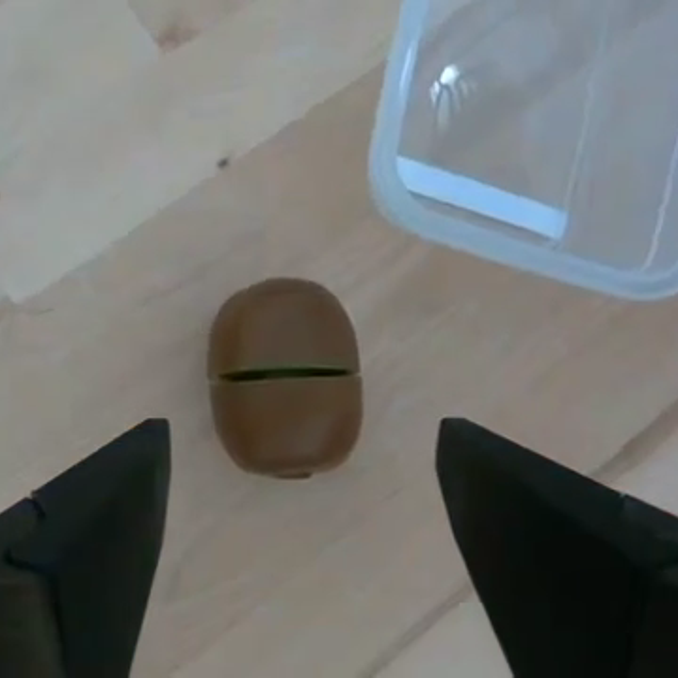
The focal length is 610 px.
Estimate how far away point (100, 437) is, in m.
0.220
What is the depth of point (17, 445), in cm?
21.6
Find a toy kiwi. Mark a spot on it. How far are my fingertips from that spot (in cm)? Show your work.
Where the fingertips would meet: pixel (310, 451), depth ≈ 11.0 cm
Toy kiwi: pixel (283, 364), depth ≈ 18.6 cm
Forward = object depth - fingertip depth = 18.6 - 11.0 = 7.6 cm
Right of the fingertips ≈ -0.1 cm
Down from the fingertips ≈ -1.3 cm
Straight-line distance = sqrt(forward^2 + right^2 + down^2) = sqrt(7.6^2 + (-0.1)^2 + (-1.3)^2) = 7.7 cm
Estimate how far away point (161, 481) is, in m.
0.096
